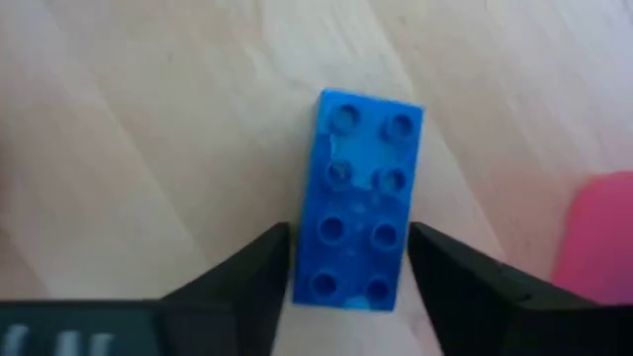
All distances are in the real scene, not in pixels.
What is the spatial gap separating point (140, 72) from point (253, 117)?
3.8cm

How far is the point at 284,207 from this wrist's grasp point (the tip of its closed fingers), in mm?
24

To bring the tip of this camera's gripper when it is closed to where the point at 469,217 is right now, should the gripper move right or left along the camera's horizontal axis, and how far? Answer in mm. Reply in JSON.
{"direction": "right", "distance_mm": 46}

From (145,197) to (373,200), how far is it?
73 mm

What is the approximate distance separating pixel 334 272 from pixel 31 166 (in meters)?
0.10

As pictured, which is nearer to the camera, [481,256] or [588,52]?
[481,256]

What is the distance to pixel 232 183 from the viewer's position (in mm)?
107

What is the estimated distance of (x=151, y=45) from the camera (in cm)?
10.2

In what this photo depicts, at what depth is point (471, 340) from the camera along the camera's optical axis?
70mm

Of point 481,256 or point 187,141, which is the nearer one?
point 481,256

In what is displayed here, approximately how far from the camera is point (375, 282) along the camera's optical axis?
0.303 ft

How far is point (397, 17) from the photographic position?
113mm

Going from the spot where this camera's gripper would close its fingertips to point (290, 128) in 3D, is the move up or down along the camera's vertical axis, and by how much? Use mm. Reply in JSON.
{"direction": "up", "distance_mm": 36}

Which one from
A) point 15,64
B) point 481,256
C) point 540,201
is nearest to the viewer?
point 481,256

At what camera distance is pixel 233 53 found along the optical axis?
0.348ft

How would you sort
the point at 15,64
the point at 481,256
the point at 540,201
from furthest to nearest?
the point at 540,201 → the point at 15,64 → the point at 481,256

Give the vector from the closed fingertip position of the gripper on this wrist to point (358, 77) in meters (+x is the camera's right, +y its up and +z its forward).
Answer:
(0.004, 0.054, 0.003)

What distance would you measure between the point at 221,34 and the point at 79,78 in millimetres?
47

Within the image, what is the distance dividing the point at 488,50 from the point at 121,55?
0.13 meters

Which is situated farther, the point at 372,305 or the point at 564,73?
the point at 564,73

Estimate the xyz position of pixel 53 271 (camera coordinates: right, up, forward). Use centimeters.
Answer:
(-8.3, -2.9, 10.0)

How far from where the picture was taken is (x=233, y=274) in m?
0.07

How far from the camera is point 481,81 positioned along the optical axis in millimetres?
118

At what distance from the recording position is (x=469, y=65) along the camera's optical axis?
117 mm

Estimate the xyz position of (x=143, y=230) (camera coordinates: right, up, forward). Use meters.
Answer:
(-0.057, -0.017, 0.103)

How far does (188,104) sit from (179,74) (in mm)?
10

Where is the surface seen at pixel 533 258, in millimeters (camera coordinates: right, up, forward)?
(83, -31, 122)
